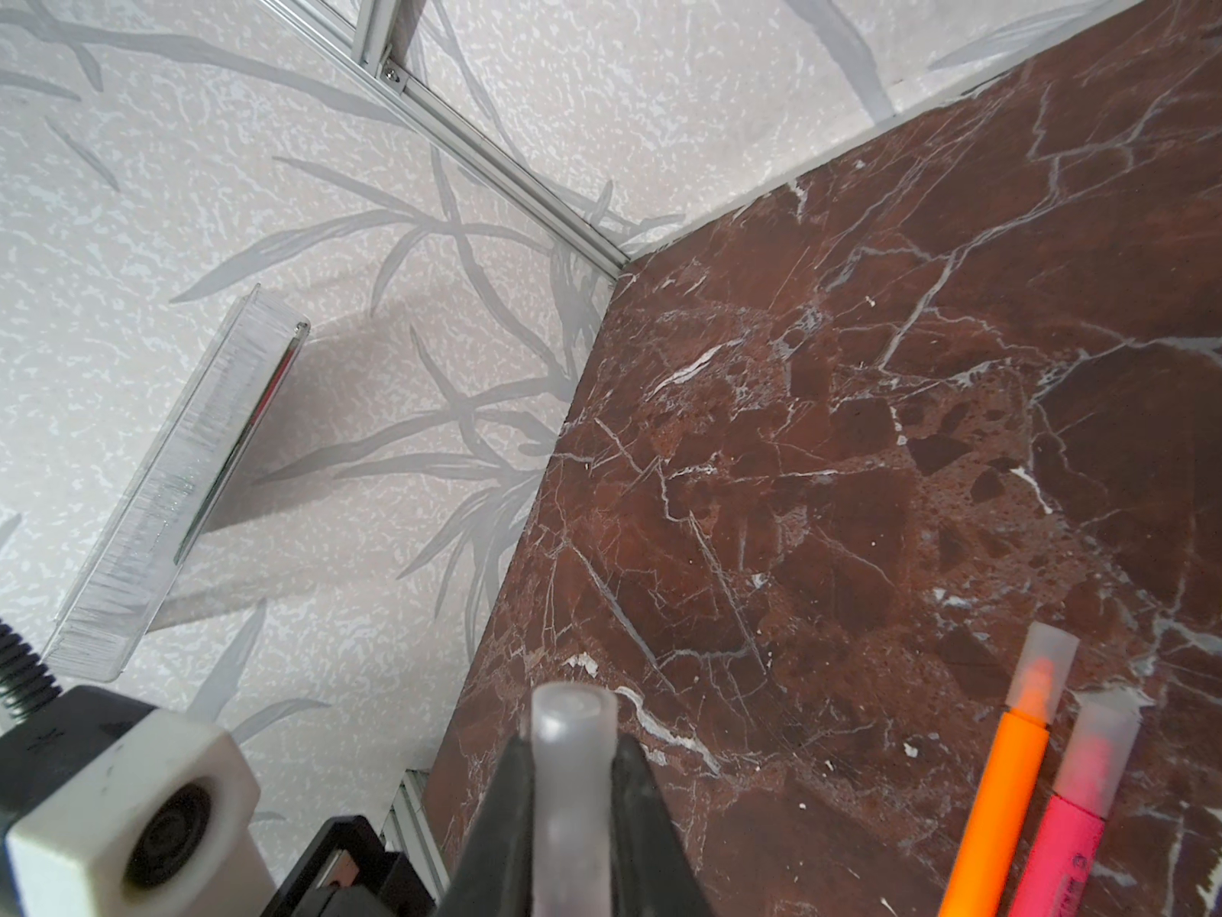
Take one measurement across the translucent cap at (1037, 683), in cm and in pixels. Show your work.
Real span ≈ 3.6 cm
Edge pixels: (1027, 715), (1056, 628)
Apparent span = √((1056 − 1027)² + (715 − 628)²) = 92 px
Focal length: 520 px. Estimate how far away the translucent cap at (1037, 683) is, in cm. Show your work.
Distance = focal length × real span ÷ apparent span = 520 × 3.6 ÷ 92 = 20.3 cm
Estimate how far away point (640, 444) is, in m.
0.534
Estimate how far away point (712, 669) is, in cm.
35.7
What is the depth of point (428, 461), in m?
0.681
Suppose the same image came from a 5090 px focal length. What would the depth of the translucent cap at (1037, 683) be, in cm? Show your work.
Distance = focal length × real span ÷ apparent span = 5090 × 3.6 ÷ 92 = 199.2 cm
